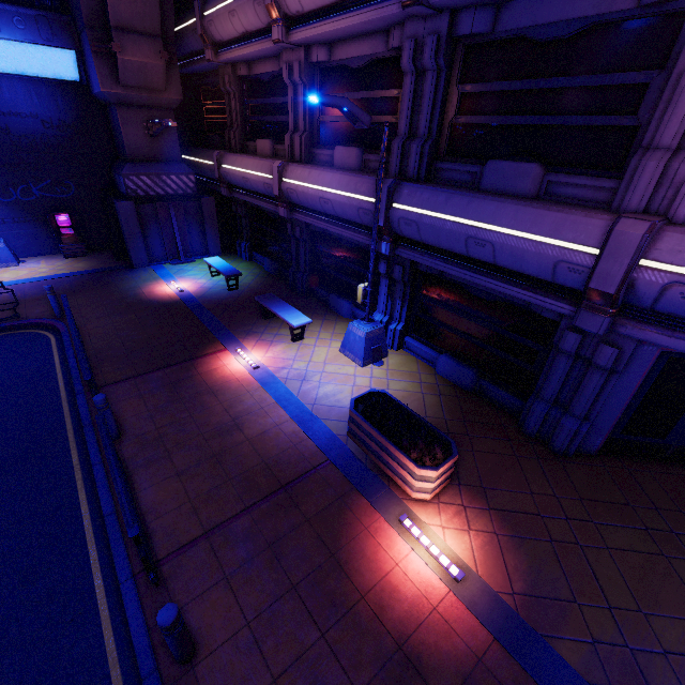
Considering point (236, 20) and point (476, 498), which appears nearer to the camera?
point (476, 498)

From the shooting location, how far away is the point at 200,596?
4.70 metres

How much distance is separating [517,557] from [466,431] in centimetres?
266

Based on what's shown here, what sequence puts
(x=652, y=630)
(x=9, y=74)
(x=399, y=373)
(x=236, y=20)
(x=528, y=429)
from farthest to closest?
(x=9, y=74)
(x=236, y=20)
(x=399, y=373)
(x=528, y=429)
(x=652, y=630)

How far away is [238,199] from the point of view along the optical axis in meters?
15.8

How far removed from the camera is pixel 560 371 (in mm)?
6875

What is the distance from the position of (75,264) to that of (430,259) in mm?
15836

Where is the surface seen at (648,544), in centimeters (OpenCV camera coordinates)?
(505, 334, 566)

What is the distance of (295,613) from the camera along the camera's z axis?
15.1 ft

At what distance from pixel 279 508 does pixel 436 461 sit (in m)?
2.81

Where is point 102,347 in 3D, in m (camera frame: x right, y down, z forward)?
(-6.87, 0.14, 9.79)

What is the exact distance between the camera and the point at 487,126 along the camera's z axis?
7.04 m

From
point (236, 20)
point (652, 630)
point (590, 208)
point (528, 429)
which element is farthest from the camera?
point (236, 20)

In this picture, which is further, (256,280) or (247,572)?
(256,280)

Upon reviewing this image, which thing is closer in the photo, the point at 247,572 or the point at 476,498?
the point at 247,572

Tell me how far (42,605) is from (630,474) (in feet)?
33.4

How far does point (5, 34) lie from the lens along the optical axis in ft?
39.5

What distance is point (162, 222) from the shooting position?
599 inches

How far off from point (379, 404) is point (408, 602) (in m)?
3.24

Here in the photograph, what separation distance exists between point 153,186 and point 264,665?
16.9m

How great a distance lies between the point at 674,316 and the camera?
493 cm

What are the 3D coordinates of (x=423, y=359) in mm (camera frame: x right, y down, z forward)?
(2365, 486, 10023)

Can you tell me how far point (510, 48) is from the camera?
635cm
